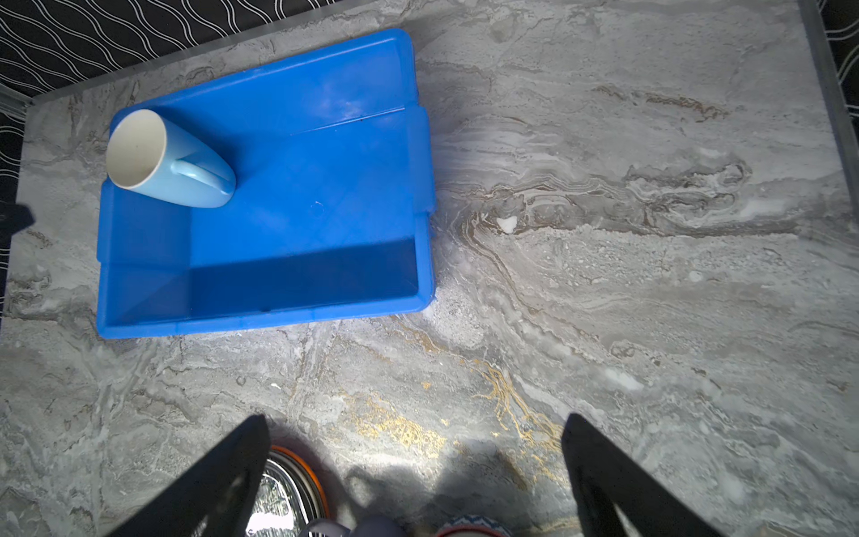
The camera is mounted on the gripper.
<question>Suppose a robot drags the light blue mug a little to the left. Relative to the image, is that away from the centre or toward the centre?</question>
<answer>Away from the centre.</answer>
<question>Would the light blue mug survive a crop that discards the right half of the image?</question>
<answer>Yes.</answer>
